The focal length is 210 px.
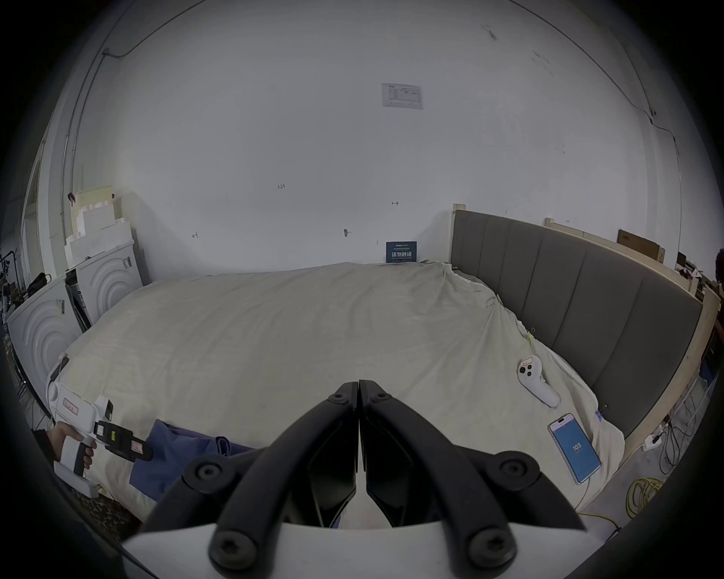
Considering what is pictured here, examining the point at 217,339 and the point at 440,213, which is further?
the point at 440,213

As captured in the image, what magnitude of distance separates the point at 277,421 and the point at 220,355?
276 millimetres

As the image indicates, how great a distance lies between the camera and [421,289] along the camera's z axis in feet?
2.58

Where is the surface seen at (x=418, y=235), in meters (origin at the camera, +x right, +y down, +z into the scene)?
(0.318, -0.307, 1.158)

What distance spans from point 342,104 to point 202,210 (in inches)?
39.90

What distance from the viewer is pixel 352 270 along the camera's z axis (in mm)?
1058

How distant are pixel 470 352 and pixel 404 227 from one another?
0.84 metres

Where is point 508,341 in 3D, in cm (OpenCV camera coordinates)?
(38.0, 13.3, 46.5)

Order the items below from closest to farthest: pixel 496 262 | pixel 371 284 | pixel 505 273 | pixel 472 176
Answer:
pixel 505 273 → pixel 496 262 → pixel 371 284 → pixel 472 176

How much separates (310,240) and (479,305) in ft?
2.95

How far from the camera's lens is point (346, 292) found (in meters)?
0.81

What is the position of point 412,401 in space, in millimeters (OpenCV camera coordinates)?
(94, 211, 364)

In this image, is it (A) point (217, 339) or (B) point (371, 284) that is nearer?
(A) point (217, 339)

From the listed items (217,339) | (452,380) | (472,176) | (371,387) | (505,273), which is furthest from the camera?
(472,176)

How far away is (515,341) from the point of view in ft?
1.50

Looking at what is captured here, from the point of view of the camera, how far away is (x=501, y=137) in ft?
2.99

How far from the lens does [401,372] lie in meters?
0.43

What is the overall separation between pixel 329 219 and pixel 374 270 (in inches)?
14.78

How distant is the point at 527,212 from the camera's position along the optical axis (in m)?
1.10

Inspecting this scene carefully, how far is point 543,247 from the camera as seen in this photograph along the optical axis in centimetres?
43.8

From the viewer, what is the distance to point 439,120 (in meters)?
0.89

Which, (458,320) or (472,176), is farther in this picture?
(472,176)

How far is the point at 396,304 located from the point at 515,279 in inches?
15.85
